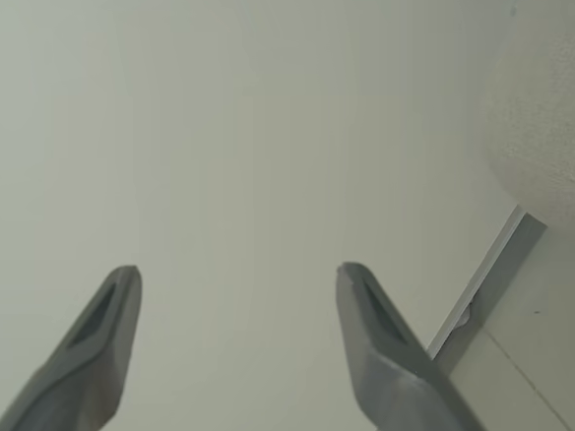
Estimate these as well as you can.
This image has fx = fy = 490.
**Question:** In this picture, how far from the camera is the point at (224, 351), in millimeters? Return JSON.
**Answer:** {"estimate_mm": 807}

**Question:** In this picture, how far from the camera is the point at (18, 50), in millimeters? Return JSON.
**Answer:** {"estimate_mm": 613}

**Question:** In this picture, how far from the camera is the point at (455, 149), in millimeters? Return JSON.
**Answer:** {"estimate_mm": 748}

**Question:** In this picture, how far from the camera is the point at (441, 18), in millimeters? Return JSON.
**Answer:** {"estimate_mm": 682}

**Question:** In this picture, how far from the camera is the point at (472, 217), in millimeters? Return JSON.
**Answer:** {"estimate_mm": 789}

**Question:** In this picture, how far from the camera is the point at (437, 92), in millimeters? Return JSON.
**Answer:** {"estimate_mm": 717}

